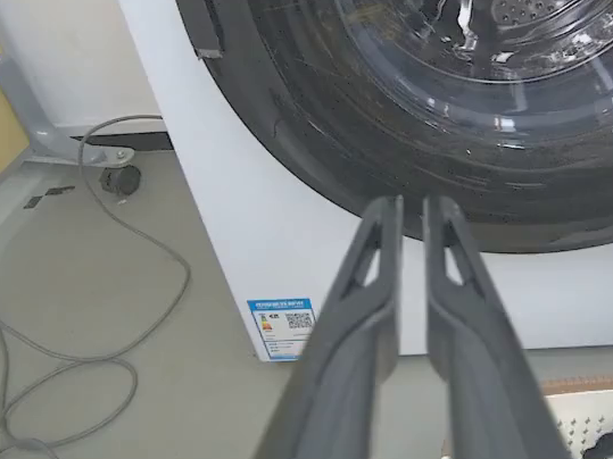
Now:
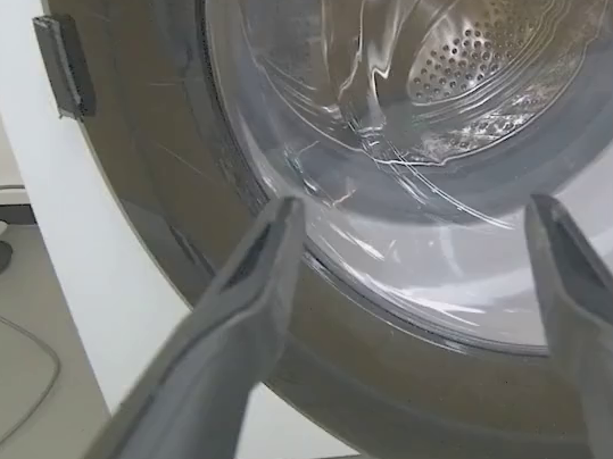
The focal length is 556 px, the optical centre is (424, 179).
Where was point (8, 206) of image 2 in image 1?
[134, 134]
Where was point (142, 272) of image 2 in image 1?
[262, 188]
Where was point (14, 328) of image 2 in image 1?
[149, 240]
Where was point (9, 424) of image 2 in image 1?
[153, 319]
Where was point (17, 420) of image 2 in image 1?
[160, 316]
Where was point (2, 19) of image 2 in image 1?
out of view
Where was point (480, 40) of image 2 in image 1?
out of view
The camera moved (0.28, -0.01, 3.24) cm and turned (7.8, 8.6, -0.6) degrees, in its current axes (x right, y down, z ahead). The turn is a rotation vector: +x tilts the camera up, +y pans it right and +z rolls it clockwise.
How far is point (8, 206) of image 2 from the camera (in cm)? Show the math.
In image 1: (134, 134)
Lens distortion: too large to triangulate
Depth by eye ≈ 95.7 cm
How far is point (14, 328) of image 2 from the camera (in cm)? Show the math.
In image 1: (149, 240)
Lens distortion: too large to triangulate
Depth by eye ≈ 77.4 cm
